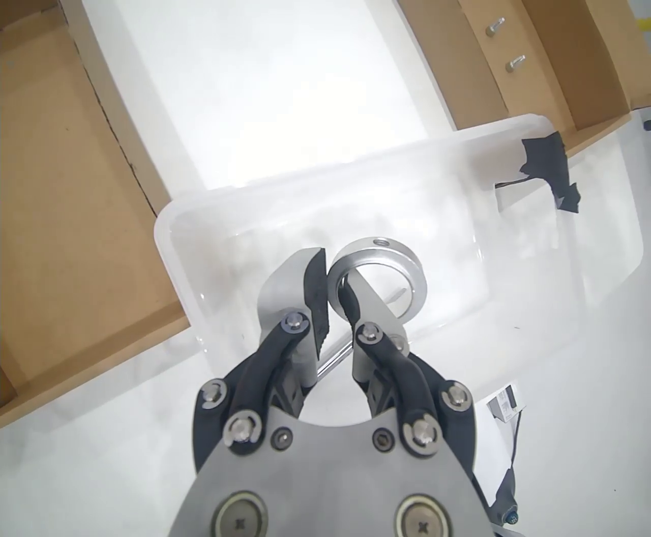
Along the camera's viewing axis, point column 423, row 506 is 0.05m out.
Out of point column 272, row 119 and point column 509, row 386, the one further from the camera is point column 509, row 386.
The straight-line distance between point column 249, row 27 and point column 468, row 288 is 0.37m.
